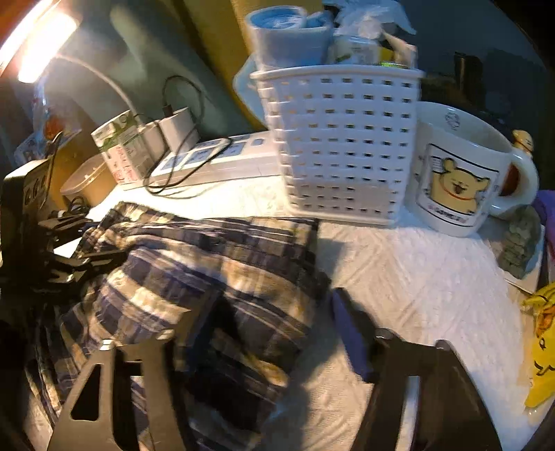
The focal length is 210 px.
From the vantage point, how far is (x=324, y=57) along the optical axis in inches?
2.97

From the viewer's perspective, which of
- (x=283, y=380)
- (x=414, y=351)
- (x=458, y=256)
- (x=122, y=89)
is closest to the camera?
(x=414, y=351)

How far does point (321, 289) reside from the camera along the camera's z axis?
0.410ft

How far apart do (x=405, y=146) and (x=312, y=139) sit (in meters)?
0.06

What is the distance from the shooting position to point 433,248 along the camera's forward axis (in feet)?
0.42

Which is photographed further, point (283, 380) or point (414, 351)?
point (283, 380)

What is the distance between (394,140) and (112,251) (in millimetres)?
237

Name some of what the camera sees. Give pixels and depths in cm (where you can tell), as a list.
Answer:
- bear mug [457,173]
- pants [215,273]: 12.3 cm
- white basket [347,138]: 11.0 cm

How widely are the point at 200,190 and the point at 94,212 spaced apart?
231mm

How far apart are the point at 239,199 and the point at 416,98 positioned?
0.17 metres

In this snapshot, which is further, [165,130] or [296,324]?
[165,130]

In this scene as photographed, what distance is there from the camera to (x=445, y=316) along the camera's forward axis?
0.318ft

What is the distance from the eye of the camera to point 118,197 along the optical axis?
0.28 m

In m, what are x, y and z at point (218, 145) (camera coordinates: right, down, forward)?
(-0.071, -0.113, 0.243)

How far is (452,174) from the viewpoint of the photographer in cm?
10.0

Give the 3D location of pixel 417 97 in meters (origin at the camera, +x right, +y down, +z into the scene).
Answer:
(0.074, -0.073, 0.076)

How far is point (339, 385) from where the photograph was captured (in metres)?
0.09

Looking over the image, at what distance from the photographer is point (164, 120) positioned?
220 mm
